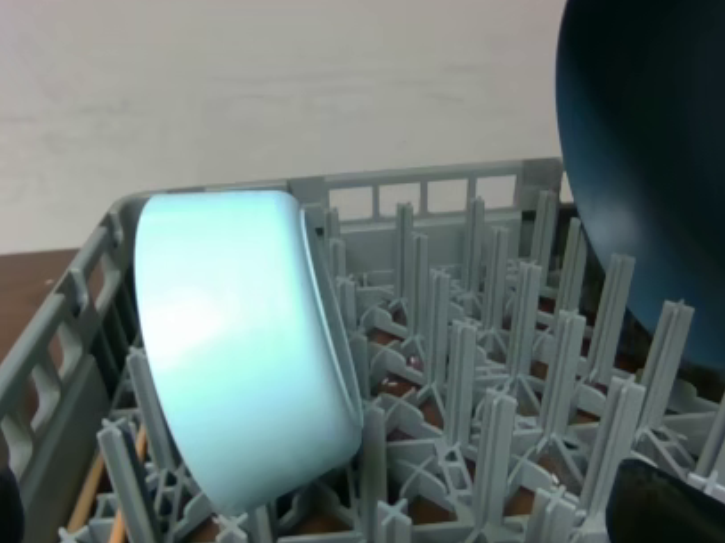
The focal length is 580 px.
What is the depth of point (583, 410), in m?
0.345
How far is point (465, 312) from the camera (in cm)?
43.9
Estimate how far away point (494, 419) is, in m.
0.241
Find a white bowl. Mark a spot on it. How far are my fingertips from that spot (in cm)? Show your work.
Where the fingertips would meet: pixel (313, 513), depth ≈ 9.5 cm
White bowl: pixel (232, 340), depth ≈ 15.9 cm
Forward = object depth - fingertip depth = 15.9 - 9.5 = 6.4 cm
Right of the fingertips ≈ -2.2 cm
Down from the fingertips ≈ -2.4 cm
Total distance = √(forward² + right² + down²) = √(6.4² + (-2.2)² + (-2.4)²) = 7.2 cm
